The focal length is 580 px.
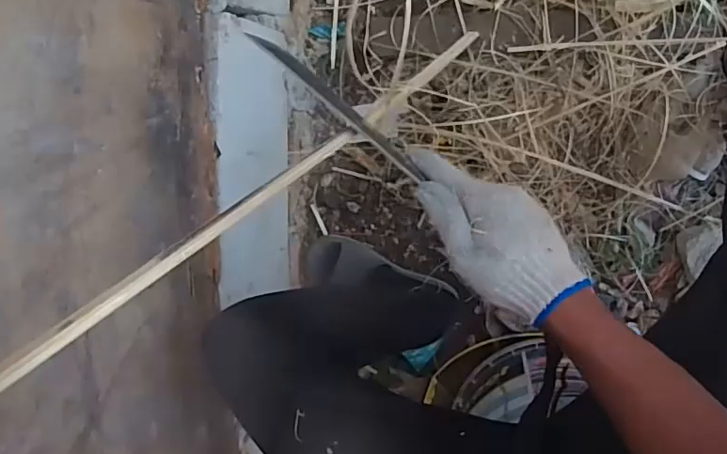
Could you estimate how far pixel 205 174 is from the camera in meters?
0.713

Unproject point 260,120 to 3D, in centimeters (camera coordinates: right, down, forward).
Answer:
(-14.9, -15.4, 82.3)

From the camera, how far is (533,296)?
0.425m

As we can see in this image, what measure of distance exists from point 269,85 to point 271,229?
0.714 feet

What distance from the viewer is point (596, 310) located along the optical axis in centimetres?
40.2

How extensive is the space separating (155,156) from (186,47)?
0.491ft

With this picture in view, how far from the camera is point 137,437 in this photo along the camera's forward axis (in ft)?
1.948

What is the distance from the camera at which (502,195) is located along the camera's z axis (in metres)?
0.447

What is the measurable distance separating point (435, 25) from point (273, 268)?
0.452 m

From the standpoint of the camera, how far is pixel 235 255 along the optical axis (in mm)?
777

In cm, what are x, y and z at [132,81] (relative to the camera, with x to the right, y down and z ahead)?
(-25.8, -15.9, 59.6)

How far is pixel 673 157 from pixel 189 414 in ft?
2.466

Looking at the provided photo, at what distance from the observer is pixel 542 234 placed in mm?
439

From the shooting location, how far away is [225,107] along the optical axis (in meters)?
0.746

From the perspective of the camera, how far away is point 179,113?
675 millimetres

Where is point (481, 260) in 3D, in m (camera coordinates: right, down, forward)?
(0.090, 0.026, 0.436)
